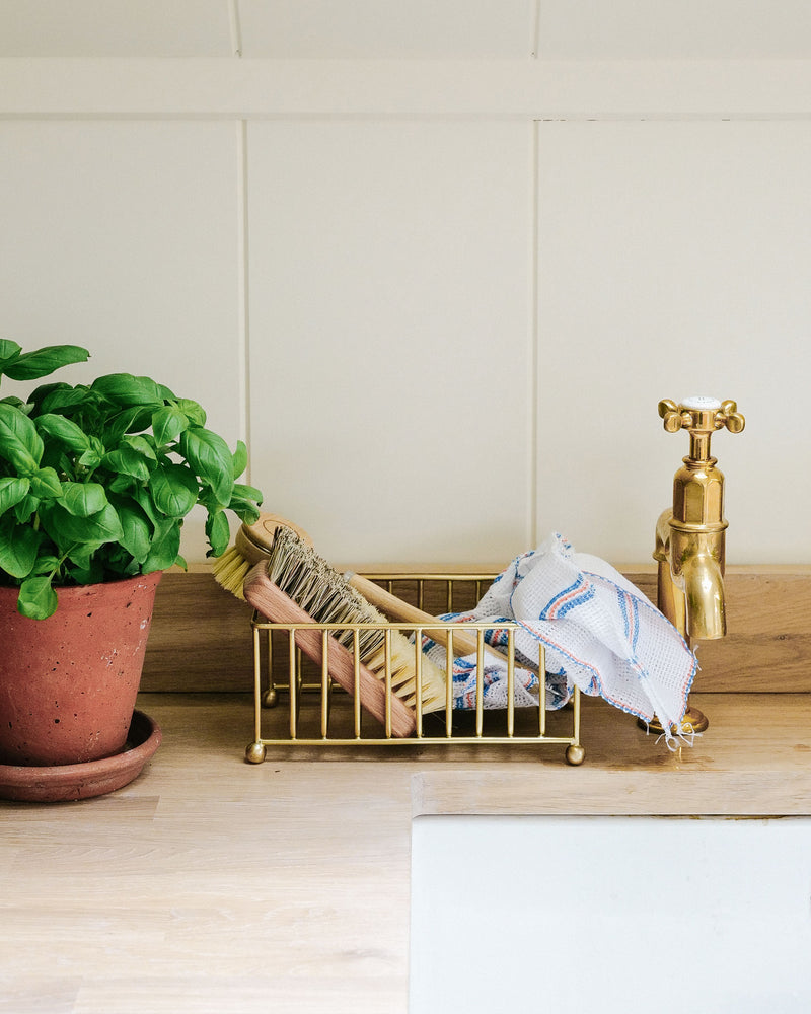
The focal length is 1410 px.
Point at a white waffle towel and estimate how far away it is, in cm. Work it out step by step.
Pixel: (581, 637)
Opposite edges: (480, 602), (692, 675)
Apparent size = sqrt((692 - 480)^2 + (675 - 602)^2) = 224 px
Real size ≈ 16.0 cm
Depth = focal length * real size / apparent size = 1410 * 16.0 / 224 = 100.7 cm
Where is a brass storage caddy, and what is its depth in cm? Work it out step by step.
Pixel: (346, 712)
Opposite edges: (254, 681), (577, 687)
Apparent size = sqrt((577 - 254)^2 + (687 - 681)^2) = 323 px
Real size ≈ 24.3 cm
Depth = focal length * real size / apparent size = 1410 * 24.3 / 323 = 106.1 cm
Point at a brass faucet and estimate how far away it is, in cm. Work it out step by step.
Pixel: (695, 528)
Opposite edges: (689, 729), (698, 397)
Apparent size = sqrt((698 - 689)^2 + (729 - 397)^2) = 332 px
Real size ≈ 23.8 cm
Depth = focal length * real size / apparent size = 1410 * 23.8 / 332 = 101.1 cm
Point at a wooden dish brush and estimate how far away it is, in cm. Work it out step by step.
Pixel: (340, 605)
Opposite edges: (267, 557), (429, 711)
Apparent size = sqrt((429 - 267)^2 + (711 - 557)^2) = 224 px
Real size ≈ 15.8 cm
Depth = focal length * real size / apparent size = 1410 * 15.8 / 224 = 99.5 cm
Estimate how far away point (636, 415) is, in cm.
115.8
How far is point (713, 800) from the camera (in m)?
0.993
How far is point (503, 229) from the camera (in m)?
1.141
